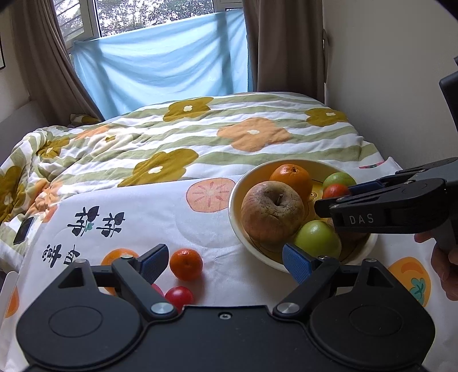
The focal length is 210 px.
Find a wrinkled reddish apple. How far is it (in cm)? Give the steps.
Location: (272, 208)
Opposite edges: (248, 234), (293, 190)
Span in the image = √((293 - 248)² + (234 - 190)²) = 63 px
Real span ≈ 7.0 cm
Depth = focal length · real span / span in the image = 210 · 7.0 / 63 = 23.3 cm
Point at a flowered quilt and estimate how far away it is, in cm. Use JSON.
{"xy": [202, 137], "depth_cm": 83.5}
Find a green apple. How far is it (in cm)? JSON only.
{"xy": [317, 238], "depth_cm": 19.2}
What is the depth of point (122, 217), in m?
0.318
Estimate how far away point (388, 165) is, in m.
0.319
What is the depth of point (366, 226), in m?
0.115
